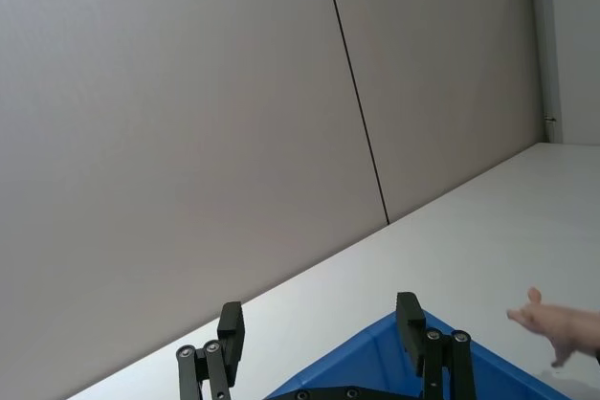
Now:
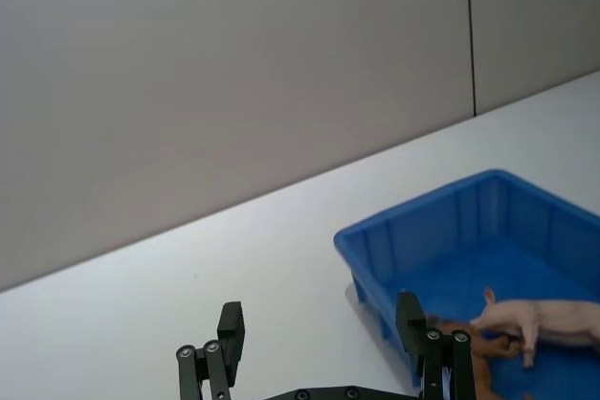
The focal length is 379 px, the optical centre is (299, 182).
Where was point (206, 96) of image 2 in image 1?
[102, 242]
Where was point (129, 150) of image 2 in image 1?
[6, 317]
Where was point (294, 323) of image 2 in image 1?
out of view
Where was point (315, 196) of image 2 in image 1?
hidden
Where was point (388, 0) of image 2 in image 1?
[290, 128]
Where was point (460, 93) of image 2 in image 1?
[371, 203]
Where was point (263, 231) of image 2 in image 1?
[175, 393]
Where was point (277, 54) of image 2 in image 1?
[181, 190]
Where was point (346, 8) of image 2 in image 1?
[249, 139]
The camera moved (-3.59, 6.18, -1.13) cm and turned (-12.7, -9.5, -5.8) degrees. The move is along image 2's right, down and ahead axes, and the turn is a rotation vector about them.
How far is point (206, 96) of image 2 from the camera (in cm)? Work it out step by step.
Same point in image 1: (102, 242)
Lens distortion: small
With the camera's turn undone = (102, 242) rotated by (12.7, 9.5, 5.8) degrees = (176, 141)
Disparity in y = 141 − 96 = 45 px
Pixels from centre = 141 − 182 = -41 px
Depth = (focal length × move down − pixels from centre × move ahead) / disparity = (379 × 6.18 − (-41) × (-1.13)) / 45 = (2342.22 − 46.33) / 45 = 2295.89 / 45 = 51.0 cm
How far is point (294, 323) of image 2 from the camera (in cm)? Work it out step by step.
Same point in image 1: out of view, so can't triangulate
Depth by eye ≈ 34.2 cm
